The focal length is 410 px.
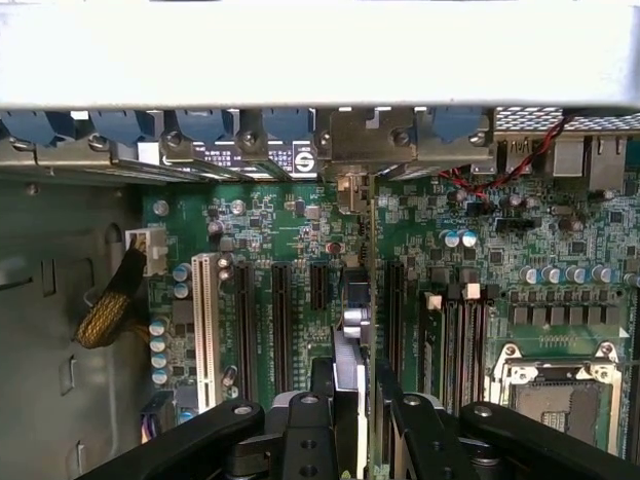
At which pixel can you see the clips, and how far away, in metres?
(203, 124), 0.096 metres

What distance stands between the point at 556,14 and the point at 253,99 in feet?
0.168

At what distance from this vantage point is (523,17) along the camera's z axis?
6.5cm

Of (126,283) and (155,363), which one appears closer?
(126,283)

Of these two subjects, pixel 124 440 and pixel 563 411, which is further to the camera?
pixel 563 411

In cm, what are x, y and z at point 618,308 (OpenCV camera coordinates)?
(16.4, 3.8, 21.8)

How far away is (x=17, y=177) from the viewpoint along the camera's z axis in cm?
12.8

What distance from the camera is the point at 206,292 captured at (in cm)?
21.0

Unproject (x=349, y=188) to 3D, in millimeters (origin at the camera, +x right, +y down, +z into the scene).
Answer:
(15, -25, 199)

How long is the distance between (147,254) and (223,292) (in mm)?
46

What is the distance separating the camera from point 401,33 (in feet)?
0.214

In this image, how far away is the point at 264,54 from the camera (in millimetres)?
65

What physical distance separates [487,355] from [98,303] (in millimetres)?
200

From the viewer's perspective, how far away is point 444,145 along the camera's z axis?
10.8 centimetres

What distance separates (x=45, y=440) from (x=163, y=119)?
13.4 cm

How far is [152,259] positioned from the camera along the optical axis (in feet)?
0.661

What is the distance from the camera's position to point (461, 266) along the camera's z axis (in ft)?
0.727

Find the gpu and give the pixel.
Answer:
(374, 294)

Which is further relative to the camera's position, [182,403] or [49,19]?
[182,403]
